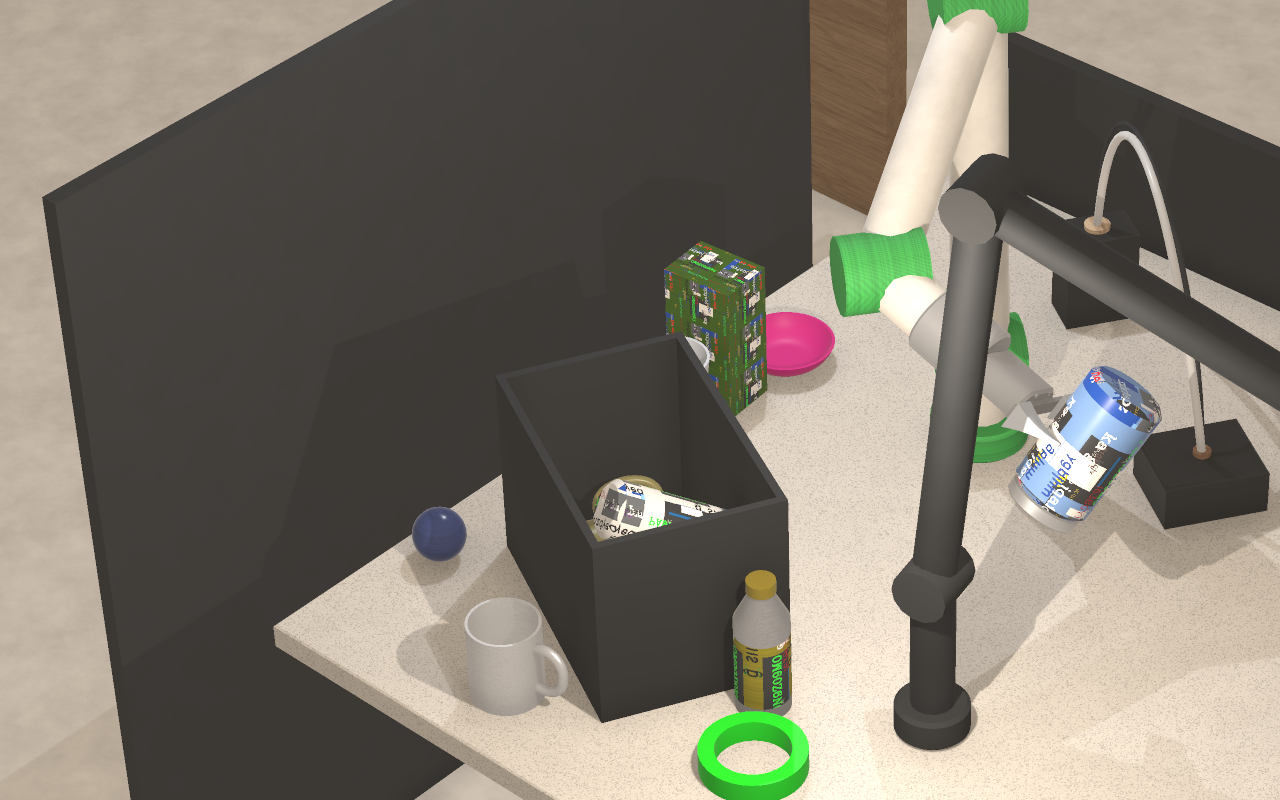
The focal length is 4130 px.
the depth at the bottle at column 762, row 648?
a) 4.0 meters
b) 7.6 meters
a) 4.0 meters

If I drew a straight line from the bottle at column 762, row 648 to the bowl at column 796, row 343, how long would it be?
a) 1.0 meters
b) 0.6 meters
b) 0.6 meters

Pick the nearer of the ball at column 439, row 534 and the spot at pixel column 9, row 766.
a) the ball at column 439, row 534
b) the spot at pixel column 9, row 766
a) the ball at column 439, row 534

